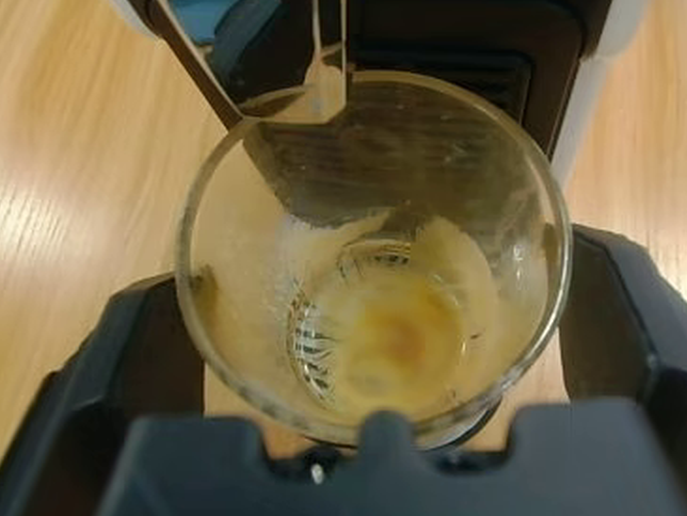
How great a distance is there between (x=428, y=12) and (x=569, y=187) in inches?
5.41

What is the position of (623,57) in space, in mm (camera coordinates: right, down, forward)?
(117, -83, 232)

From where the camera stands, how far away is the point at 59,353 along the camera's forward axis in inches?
9.03

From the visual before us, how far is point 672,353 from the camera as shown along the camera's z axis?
0.07m

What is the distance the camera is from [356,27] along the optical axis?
4.13 inches

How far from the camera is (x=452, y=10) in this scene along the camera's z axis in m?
0.10

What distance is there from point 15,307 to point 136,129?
9.3cm

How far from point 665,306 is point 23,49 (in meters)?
0.32

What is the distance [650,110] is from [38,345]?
26.4cm

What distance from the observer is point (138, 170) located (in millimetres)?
256

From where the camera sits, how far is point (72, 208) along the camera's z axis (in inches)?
10.01

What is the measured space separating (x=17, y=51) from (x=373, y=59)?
0.851 feet

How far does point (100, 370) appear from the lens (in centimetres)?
8.4

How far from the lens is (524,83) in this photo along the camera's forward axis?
109 millimetres

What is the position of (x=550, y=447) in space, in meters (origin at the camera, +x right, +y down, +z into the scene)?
(0.020, 0.018, 0.052)

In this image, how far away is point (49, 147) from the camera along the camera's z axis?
26.9cm

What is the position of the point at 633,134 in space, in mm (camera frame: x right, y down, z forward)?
(115, -49, 218)
